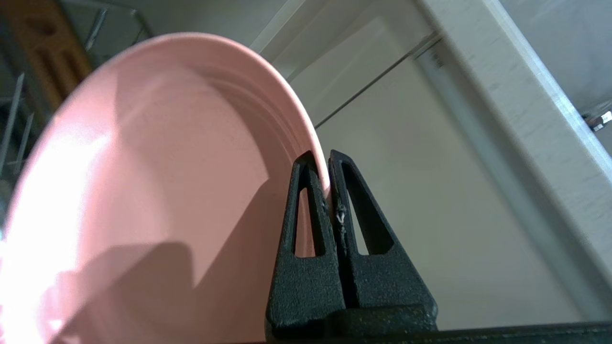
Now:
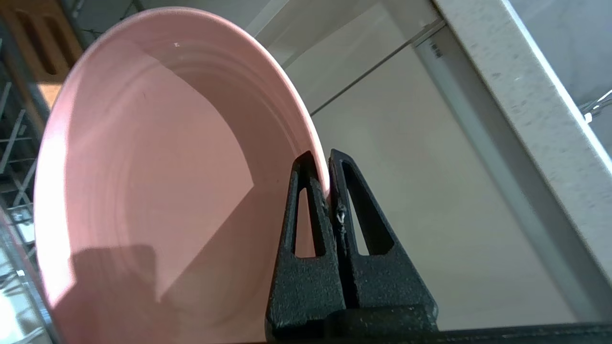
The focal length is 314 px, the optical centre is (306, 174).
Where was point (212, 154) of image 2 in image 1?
[214, 178]
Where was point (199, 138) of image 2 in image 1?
[201, 163]
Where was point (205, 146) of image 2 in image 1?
[207, 171]
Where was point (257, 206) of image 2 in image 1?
[257, 228]
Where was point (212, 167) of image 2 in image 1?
[214, 191]
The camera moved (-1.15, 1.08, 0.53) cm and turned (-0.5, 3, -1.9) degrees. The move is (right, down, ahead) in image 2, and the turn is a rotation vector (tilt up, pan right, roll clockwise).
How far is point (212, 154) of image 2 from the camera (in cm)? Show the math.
Same point in image 1: (214, 178)
Lens distortion: small
With the camera's turn undone = (214, 178) rotated by (0.5, -3, 1.9) degrees = (196, 172)
Parallax in y = 172 − 154 = 18 px
Pixels from centre = 172 − 174 = -2 px
Depth = (focal length × move down − pixels from centre × move ahead) ÷ parallax = (314 × 1.08 − (-2) × 0.53) ÷ 18 = (339.12 − (-1.06)) ÷ 18 = 340.18 ÷ 18 = 18.9 cm
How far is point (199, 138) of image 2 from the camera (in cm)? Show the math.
Same point in image 1: (201, 163)
Lens distortion: small
With the camera's turn undone = (201, 163) rotated by (0.5, -3, 1.9) degrees = (183, 156)
Parallax in y = 156 − 138 = 18 px
Pixels from centre = 156 − 174 = -18 px
Depth = (focal length × move down − pixels from centre × move ahead) ÷ parallax = (314 × 1.08 − (-18) × 0.53) ÷ 18 = (339.12 − (-9.54)) ÷ 18 = 348.66 ÷ 18 = 19.4 cm
